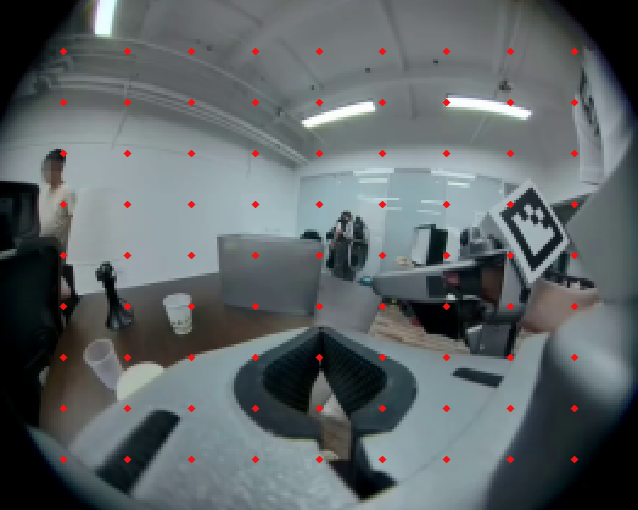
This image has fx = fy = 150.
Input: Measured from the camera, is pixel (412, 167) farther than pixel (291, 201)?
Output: Nope
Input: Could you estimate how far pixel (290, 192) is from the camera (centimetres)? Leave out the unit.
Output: 366
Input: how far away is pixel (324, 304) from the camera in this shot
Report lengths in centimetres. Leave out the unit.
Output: 57
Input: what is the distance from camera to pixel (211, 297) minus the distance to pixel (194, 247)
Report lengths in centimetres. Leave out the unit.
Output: -164
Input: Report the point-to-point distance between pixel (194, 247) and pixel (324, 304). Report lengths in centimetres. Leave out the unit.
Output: 263
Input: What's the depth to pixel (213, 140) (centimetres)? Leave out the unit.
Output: 195
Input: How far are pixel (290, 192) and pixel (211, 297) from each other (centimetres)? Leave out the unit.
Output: 364
